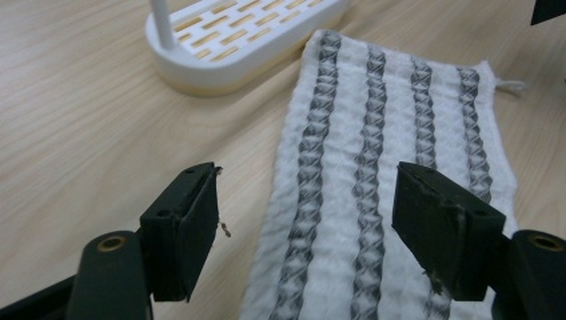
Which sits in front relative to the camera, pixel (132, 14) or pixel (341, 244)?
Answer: pixel (341, 244)
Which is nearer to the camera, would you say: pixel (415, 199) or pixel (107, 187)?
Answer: pixel (415, 199)
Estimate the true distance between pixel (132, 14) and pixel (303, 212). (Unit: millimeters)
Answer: 182
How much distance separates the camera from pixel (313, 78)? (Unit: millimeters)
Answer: 185
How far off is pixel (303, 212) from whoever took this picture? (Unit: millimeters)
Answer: 146
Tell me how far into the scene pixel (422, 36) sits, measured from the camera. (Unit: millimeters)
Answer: 243
